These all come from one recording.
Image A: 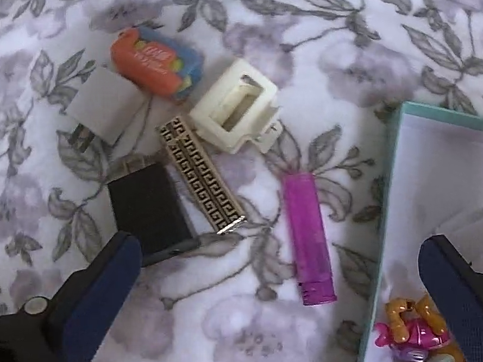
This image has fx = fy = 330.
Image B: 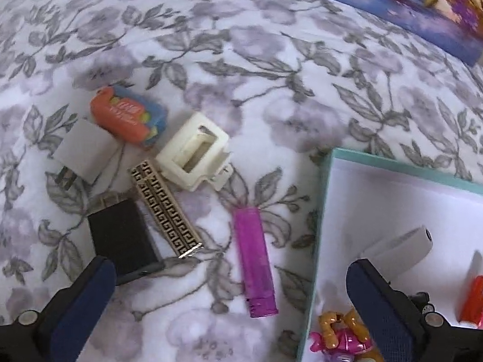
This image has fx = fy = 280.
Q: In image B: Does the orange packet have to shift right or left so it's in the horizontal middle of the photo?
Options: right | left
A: right
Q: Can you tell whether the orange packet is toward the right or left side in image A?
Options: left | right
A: left
